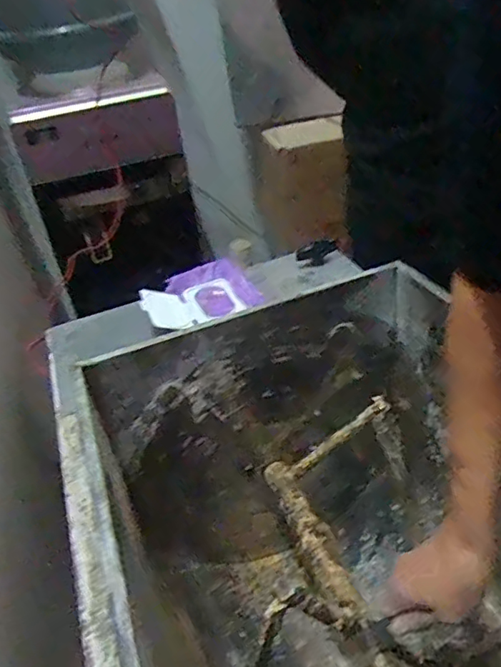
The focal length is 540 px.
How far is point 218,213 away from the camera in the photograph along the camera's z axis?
1274 mm

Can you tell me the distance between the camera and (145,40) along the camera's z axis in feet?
3.26

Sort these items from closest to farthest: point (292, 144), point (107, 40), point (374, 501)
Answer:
point (374, 501) < point (107, 40) < point (292, 144)

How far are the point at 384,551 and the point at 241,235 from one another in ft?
2.74

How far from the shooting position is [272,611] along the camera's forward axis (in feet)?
1.39

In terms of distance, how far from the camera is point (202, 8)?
3.448 ft

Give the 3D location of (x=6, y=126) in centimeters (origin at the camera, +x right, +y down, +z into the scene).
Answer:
(-41.1, -34.9, 91.0)

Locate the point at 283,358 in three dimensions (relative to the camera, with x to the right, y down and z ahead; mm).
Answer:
(37, 29, 616)

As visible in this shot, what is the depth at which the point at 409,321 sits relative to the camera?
635 millimetres

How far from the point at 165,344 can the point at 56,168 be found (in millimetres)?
582

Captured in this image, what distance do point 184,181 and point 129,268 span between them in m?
0.22

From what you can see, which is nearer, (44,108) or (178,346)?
(178,346)

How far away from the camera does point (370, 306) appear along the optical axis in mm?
620

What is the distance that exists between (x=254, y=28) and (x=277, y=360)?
2.950 feet

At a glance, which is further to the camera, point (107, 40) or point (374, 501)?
point (107, 40)

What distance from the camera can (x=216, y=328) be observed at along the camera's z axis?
55.8 cm

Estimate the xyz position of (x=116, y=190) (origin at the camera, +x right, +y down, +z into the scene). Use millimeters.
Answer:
(-253, -271, 1025)

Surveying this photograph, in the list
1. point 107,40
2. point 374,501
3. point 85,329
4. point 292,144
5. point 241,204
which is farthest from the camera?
point 241,204

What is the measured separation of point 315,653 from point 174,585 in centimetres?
20.1

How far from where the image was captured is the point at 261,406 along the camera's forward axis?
0.64m

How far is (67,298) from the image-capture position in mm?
1062

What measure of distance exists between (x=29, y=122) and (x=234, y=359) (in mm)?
610

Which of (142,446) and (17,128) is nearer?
(142,446)
